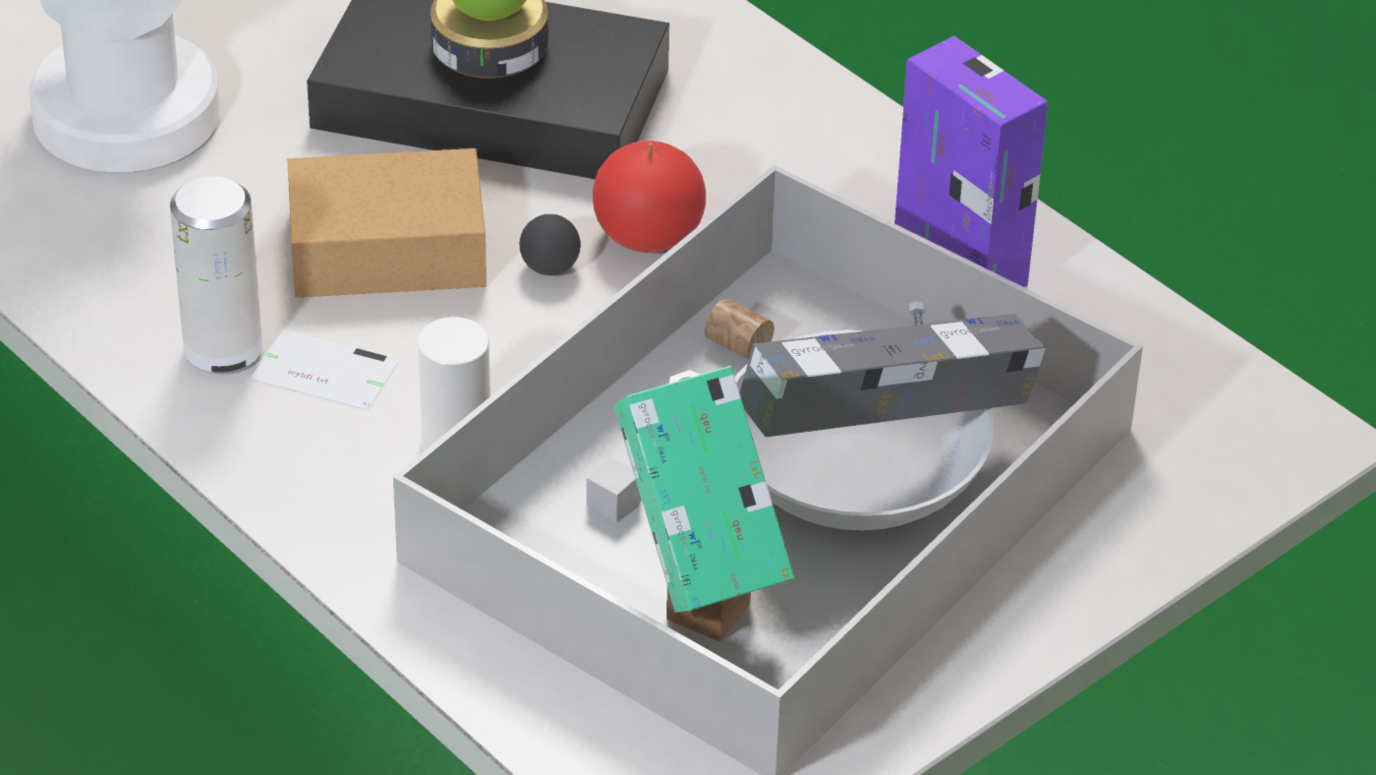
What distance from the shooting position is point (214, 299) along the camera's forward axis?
7.823 ft

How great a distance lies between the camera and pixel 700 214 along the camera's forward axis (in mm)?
2515

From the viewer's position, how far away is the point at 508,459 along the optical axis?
235.9 centimetres

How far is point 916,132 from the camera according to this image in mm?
2466

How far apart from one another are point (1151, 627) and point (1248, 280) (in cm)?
156.8

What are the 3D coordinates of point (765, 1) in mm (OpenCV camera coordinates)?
(89, -444, 4160)

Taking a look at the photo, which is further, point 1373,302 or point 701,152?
point 1373,302

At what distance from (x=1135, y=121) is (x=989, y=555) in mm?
1782

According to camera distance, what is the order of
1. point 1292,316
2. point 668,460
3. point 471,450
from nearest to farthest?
point 668,460, point 471,450, point 1292,316

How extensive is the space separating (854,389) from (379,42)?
0.55 m

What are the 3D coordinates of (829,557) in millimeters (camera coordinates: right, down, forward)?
(90, 108, 2313)

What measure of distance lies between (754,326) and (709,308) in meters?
0.07

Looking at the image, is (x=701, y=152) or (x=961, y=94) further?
(x=701, y=152)

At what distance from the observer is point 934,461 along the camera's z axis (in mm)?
2369

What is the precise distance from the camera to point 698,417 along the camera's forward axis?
2.17 metres

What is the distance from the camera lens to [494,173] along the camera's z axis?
2.60m

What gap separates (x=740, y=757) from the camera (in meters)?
2.18
